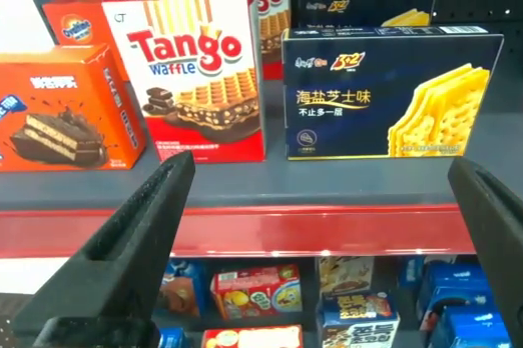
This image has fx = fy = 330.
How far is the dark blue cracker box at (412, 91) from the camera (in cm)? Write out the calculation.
Real size ~ 15.8 cm
Edge pixels: (284, 94), (484, 90)
Apparent size = sqrt((484 - 284)**2 + (94 - 90)**2) = 200 px
Distance from the camera = focal length * real size / apparent size = 330 * 15.8 / 200 = 26.1 cm
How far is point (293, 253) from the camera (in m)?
0.277
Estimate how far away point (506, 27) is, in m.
0.460
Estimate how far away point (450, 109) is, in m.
0.271
